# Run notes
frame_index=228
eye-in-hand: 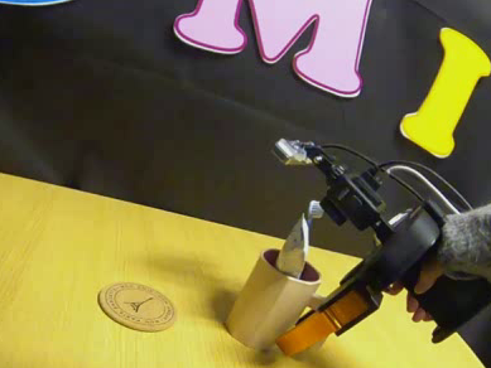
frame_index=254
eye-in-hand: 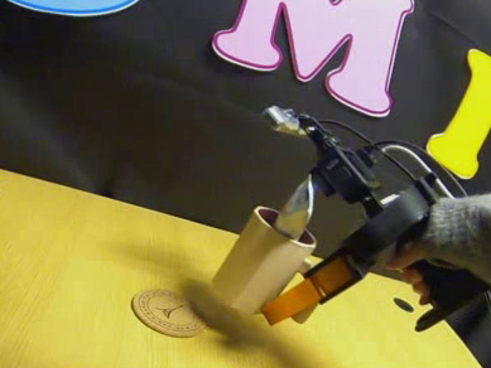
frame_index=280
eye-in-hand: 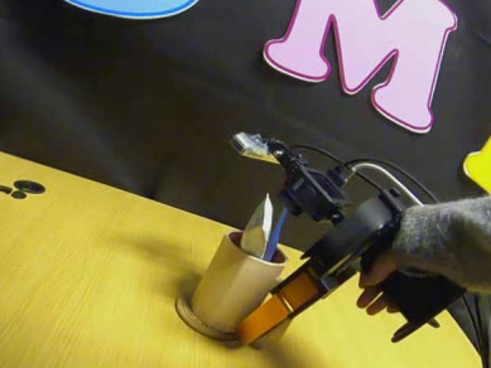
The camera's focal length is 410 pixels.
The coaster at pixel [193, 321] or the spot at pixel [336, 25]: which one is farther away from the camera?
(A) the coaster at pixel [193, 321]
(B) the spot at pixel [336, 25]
(B) the spot at pixel [336, 25]
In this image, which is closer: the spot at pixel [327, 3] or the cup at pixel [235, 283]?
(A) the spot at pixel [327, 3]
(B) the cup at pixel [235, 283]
(B) the cup at pixel [235, 283]
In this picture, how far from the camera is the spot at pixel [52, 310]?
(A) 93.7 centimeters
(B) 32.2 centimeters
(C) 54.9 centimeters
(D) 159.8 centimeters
(B) 32.2 centimeters
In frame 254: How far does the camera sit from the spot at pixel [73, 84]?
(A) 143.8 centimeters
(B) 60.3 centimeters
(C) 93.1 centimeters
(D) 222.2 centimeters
(B) 60.3 centimeters
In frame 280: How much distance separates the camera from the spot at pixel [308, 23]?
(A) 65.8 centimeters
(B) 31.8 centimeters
(A) 65.8 centimeters
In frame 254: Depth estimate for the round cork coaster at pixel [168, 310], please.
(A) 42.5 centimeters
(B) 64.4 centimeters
(A) 42.5 centimeters
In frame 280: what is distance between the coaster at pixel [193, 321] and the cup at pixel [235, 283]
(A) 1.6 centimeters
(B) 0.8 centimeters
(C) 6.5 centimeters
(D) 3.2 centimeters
(C) 6.5 centimeters
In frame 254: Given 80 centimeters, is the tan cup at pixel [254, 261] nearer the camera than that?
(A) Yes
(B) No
(A) Yes
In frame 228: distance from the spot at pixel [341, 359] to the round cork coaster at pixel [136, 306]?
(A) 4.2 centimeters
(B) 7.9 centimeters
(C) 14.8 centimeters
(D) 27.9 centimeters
(D) 27.9 centimeters
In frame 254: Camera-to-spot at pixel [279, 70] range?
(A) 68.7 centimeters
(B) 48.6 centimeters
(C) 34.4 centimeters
(A) 68.7 centimeters
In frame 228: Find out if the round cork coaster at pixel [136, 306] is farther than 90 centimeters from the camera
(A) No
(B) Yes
(A) No
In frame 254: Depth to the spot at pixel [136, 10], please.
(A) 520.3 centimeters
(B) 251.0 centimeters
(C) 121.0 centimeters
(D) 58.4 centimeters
(D) 58.4 centimeters
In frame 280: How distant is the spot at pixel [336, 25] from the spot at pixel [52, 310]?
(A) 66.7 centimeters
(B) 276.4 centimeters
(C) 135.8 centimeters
(A) 66.7 centimeters
